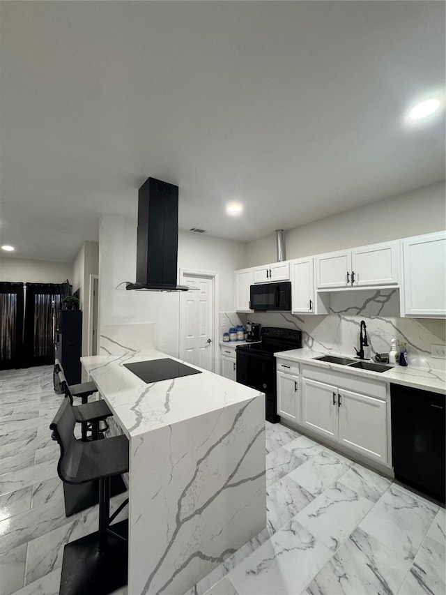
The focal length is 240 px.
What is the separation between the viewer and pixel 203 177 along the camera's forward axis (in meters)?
2.27

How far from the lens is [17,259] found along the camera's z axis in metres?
5.93

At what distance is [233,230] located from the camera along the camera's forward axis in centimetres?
385

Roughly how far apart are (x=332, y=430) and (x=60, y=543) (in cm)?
236

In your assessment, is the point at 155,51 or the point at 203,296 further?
the point at 203,296

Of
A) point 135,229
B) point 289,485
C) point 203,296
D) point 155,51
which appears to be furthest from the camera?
point 203,296

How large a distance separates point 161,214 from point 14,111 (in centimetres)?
117

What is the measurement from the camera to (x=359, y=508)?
182cm

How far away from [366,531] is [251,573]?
84cm

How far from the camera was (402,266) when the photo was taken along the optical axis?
7.49 feet

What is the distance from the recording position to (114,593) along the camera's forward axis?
128 cm

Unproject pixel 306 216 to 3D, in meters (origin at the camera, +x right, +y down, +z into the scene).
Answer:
(1.12, -1.07, 3.25)

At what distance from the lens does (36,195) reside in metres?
2.62

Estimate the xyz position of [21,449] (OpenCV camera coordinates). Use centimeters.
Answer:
(-213, 161, 260)

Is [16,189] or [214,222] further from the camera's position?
[214,222]

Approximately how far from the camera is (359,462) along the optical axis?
2.36 metres

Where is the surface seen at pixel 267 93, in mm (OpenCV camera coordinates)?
(251, -1141, 1367)

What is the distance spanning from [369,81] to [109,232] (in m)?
2.96

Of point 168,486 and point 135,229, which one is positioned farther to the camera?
point 135,229

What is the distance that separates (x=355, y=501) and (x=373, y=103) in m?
2.75

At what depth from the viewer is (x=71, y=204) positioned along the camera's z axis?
2.87 metres

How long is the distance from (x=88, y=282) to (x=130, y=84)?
11.8ft

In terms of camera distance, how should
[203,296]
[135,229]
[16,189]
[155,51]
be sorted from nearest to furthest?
1. [155,51]
2. [16,189]
3. [135,229]
4. [203,296]
